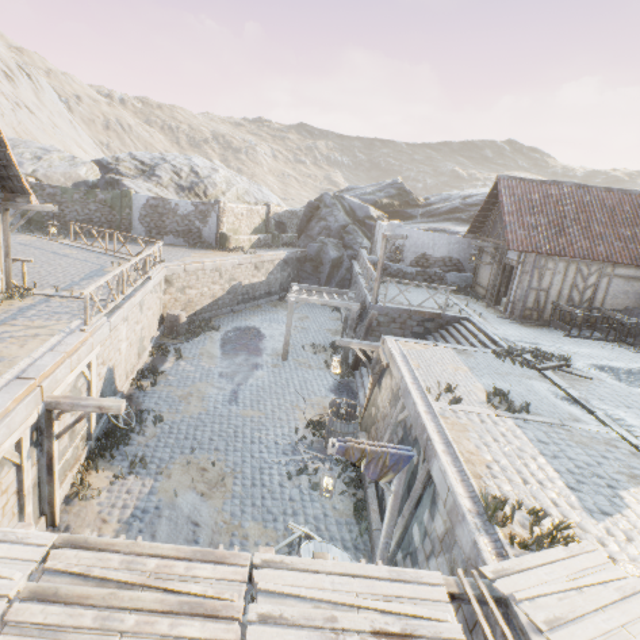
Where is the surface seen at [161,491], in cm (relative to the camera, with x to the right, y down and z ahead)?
(-392, 422, 1042)

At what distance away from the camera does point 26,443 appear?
24.5 ft

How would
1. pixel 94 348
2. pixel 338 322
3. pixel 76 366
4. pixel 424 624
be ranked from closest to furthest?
pixel 424 624
pixel 76 366
pixel 94 348
pixel 338 322

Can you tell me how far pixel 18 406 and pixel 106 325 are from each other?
4.75 metres

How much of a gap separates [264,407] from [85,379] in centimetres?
635

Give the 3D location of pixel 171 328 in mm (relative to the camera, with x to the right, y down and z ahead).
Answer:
(-7354, 390, 20689)

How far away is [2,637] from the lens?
11.2ft

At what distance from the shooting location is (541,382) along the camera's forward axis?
12385 mm

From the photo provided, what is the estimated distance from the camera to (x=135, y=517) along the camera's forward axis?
31.2 feet

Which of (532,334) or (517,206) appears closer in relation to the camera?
(532,334)

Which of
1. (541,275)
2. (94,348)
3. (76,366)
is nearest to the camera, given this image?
(76,366)

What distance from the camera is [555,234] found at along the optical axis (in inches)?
752

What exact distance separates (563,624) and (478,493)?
7.14 ft

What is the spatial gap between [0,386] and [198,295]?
15.8 m

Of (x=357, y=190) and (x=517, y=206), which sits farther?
(x=357, y=190)

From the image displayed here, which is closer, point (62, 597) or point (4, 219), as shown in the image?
point (62, 597)

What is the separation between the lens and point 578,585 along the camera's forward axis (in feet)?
17.3

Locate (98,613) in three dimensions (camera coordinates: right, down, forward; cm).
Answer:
(-200, 263, 377)

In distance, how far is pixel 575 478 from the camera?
7.84 meters

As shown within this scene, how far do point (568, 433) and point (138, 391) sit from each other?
42.2 ft

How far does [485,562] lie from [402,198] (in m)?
38.3

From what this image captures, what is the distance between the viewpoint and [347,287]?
31.8 metres

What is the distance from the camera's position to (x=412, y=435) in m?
9.98
